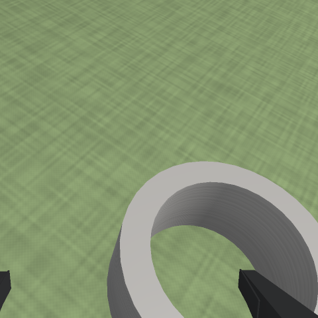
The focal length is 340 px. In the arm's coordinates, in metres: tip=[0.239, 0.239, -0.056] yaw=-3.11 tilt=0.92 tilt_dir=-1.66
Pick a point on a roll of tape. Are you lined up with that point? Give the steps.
Roll of tape: at (237, 218)
Going straight down, the gripper lands at: (111, 307)
Error right in the picture: about 0.068 m
Error up in the picture: about 0.044 m
Picture right, in the arm's axes = (cos(yaw), sin(yaw)) = (cos(-3.11), sin(-3.11)) = (-1.000, -0.032)
Picture up, in the arm's axes = (-sin(yaw), cos(yaw)) = (0.032, -1.000)
Move = error right * picture right + error up * picture up = 0.068 * (-1.000, -0.032) + 0.044 * (0.032, -1.000) = (-0.067, -0.046) m
Goal = tip + move = (0.239, 0.239) + (-0.067, -0.046) = (0.172, 0.193) m
Distance to move = sqrt((-0.067)^2 + (-0.046)^2) = 0.081 m
Lined up (within 0.02 m)? 0.081 >= 0.02, so no
